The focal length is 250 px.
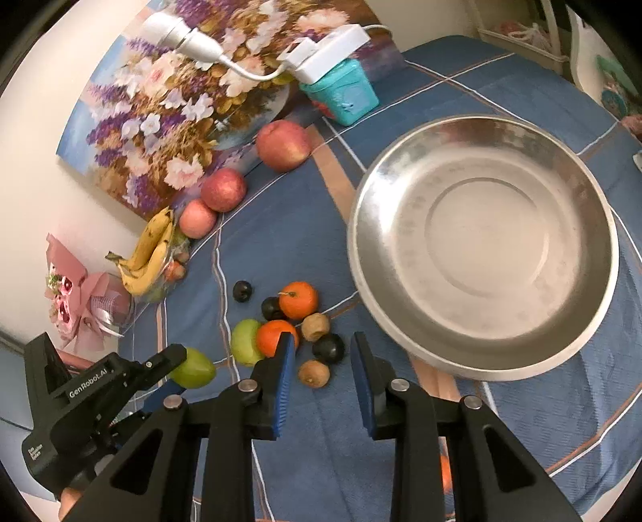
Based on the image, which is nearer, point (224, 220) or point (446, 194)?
point (446, 194)

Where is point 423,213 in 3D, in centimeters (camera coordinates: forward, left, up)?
(19.8, -9.1, 5.5)

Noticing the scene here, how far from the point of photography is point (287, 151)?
288 millimetres

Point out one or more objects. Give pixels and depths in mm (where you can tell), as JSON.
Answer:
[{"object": "stem", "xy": [294, 295], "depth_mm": 214}, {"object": "orange mandarin", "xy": [277, 337]}, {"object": "brown wrinkled small fruit", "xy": [314, 374], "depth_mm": 185}, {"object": "dark round plum", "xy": [328, 348], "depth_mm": 188}]

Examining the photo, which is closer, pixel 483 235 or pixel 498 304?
pixel 498 304

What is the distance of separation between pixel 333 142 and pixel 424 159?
13.9cm

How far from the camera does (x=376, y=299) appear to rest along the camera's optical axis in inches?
6.59

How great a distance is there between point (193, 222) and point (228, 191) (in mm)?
86

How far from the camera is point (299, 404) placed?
0.661 ft

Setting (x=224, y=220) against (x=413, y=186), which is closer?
(x=413, y=186)

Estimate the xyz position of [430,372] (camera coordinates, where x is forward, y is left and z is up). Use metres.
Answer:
(0.155, -0.079, -0.069)

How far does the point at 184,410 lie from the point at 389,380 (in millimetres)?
72

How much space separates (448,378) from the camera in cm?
14.6

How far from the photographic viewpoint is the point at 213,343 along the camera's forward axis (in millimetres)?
294

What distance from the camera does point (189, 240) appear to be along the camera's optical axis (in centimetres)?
41.2

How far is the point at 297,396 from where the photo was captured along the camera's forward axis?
0.675 ft

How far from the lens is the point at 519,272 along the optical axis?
0.14m

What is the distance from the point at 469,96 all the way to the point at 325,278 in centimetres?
29.1
